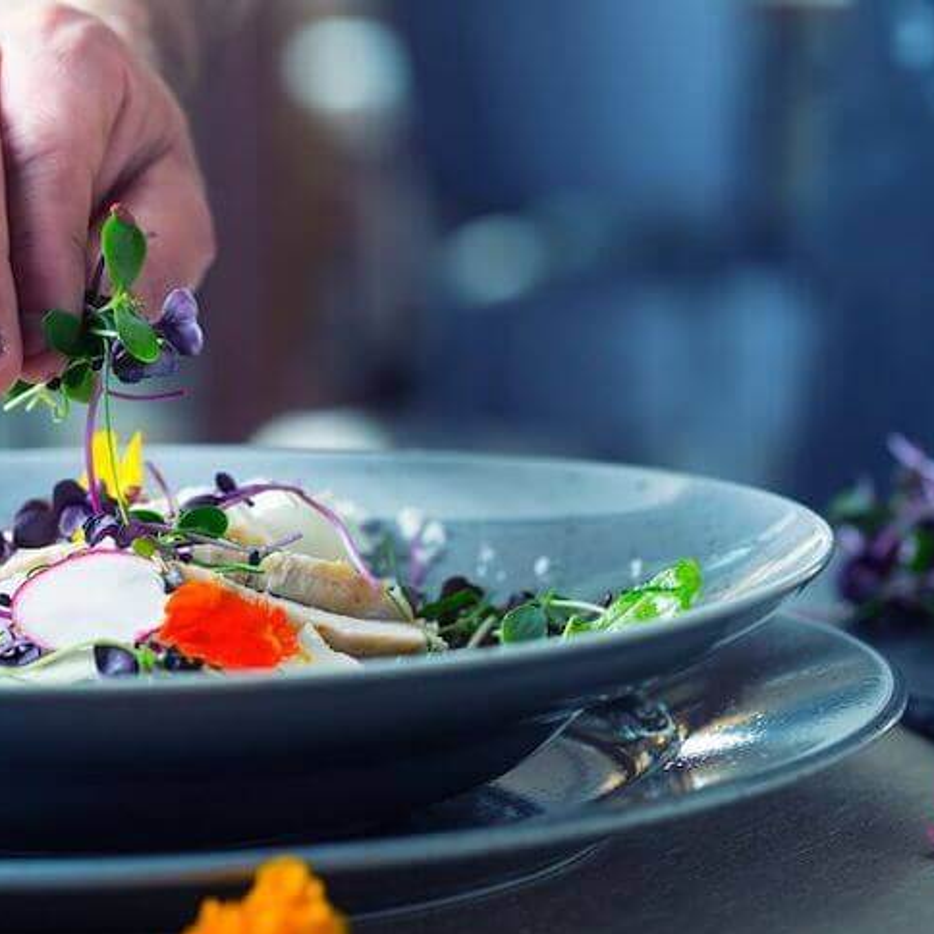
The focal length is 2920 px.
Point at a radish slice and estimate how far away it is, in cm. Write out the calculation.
Location: (91, 601)
Edge pixels: (14, 614), (163, 587)
Apparent size = sqrt((163 - 14)^2 + (614 - 587)^2) = 151 px
Real size ≈ 2.9 cm
Distance from the camera = focal length * real size / apparent size = 2920 * 2.9 / 151 = 56.1 cm
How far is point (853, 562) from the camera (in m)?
0.813
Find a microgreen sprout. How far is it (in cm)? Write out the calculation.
Location: (112, 344)
Edge pixels: (93, 510), (132, 217)
Apparent size = sqrt((132 - 93)^2 + (510 - 217)^2) = 296 px
Real size ≈ 6.3 cm
Distance from the camera = focal length * real size / apparent size = 2920 * 6.3 / 296 = 62.1 cm
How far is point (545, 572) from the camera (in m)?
0.716
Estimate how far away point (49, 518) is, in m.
0.667
